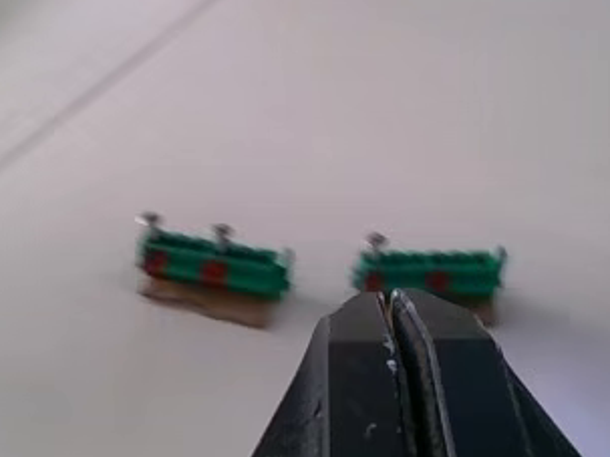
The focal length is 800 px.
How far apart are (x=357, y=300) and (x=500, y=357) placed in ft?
0.06

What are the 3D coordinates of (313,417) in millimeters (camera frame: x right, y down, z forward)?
(1, 17, 69)

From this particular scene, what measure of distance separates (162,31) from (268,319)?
204 millimetres

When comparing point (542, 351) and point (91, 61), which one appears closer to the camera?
point (542, 351)

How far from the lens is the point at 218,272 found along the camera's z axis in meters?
0.25

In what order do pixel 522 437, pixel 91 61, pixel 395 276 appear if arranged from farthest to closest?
1. pixel 91 61
2. pixel 395 276
3. pixel 522 437

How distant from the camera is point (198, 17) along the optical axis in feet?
1.36

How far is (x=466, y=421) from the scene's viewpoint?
2.64 inches

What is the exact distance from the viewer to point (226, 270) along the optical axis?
25.1 centimetres

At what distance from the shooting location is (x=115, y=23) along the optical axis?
405mm

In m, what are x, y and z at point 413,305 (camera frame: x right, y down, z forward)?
(0.011, 0.008, 0.083)

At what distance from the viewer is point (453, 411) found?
2.67 inches

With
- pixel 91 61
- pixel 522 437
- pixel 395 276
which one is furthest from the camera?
pixel 91 61

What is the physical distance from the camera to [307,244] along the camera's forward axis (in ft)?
0.93

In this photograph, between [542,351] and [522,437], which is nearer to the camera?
[522,437]

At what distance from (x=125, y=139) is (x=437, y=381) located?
27.4 centimetres

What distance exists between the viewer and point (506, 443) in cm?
6.6

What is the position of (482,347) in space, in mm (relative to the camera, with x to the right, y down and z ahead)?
(17, 11, 75)

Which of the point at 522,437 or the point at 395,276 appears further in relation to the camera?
the point at 395,276

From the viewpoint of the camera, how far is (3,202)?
0.947 feet

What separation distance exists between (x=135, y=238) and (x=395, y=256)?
0.09 metres
